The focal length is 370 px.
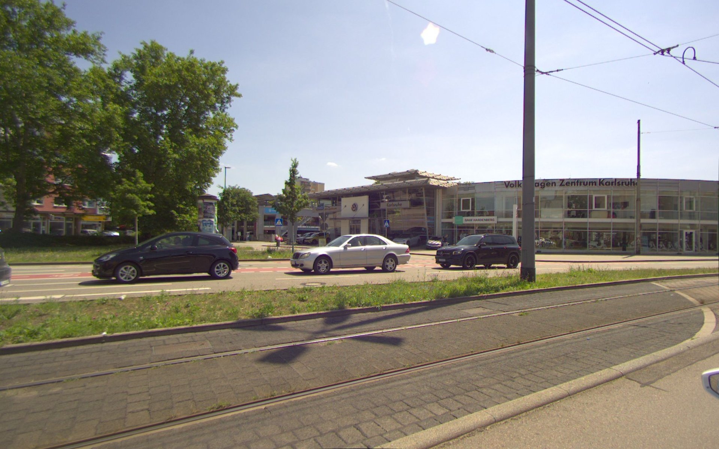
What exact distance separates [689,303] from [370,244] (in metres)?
9.58

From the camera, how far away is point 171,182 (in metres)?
37.1

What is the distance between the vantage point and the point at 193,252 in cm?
1124

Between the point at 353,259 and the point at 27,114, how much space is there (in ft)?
93.4

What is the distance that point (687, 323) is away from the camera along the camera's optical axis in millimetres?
6200

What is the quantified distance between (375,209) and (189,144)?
2627 centimetres

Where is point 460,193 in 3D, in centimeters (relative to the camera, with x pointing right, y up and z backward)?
(1162, 384, -4355)

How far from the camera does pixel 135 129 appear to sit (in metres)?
29.5

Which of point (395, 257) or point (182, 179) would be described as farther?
point (182, 179)

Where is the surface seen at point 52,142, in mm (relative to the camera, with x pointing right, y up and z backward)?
(-29358, 7734, -34935)

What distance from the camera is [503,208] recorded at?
4090 centimetres

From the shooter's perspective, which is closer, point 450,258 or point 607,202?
point 450,258

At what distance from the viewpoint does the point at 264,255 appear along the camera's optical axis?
71.9 feet

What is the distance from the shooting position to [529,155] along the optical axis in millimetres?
10714

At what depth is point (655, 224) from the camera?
3787 cm

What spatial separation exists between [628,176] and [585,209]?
5111mm

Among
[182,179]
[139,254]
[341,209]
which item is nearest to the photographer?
[139,254]

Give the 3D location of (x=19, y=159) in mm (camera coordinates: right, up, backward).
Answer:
(-28245, 5322, -30366)

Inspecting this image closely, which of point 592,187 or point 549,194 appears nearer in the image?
point 592,187

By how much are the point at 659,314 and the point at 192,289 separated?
32.2ft

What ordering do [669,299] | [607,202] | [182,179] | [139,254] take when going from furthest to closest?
1. [607,202]
2. [182,179]
3. [139,254]
4. [669,299]

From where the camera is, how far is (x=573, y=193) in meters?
42.9

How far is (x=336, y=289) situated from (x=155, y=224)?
31.6 metres
